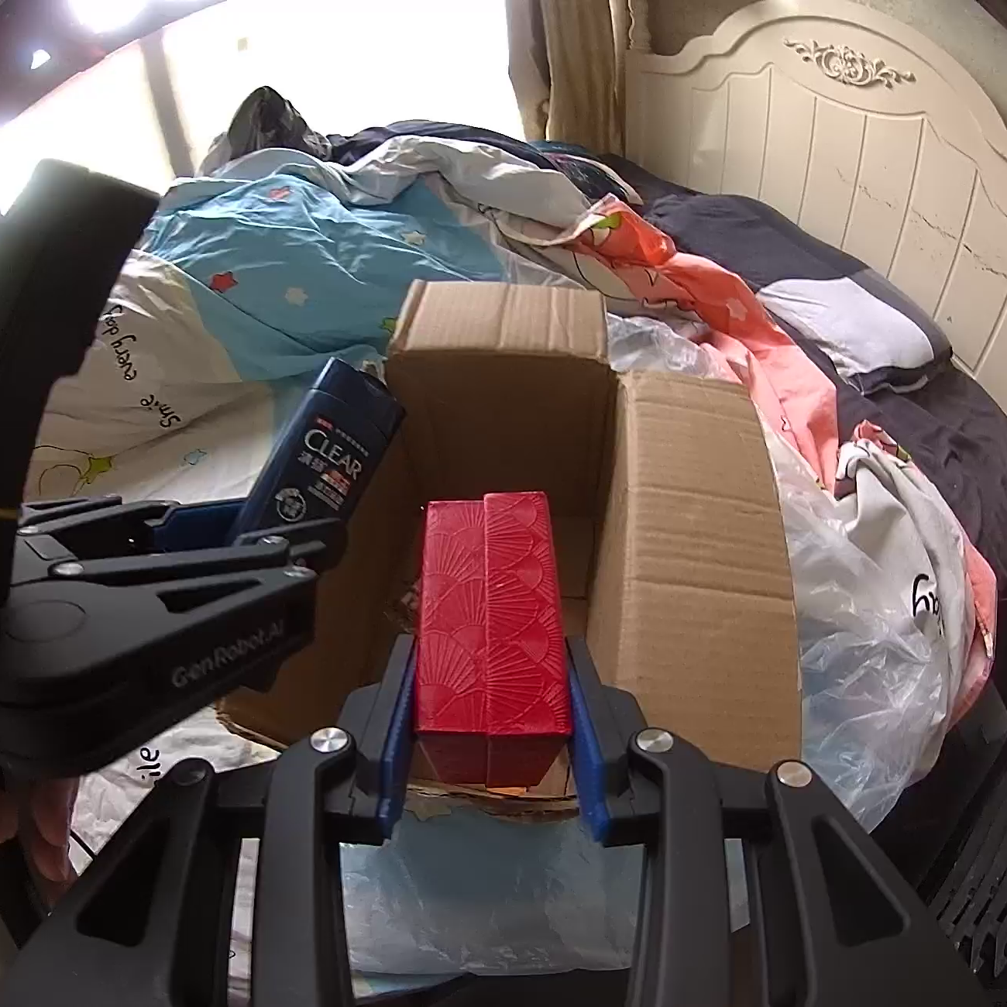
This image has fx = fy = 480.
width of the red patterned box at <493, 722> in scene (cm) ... 3.3
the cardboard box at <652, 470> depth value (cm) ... 22.1
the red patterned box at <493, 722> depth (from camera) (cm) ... 9.4
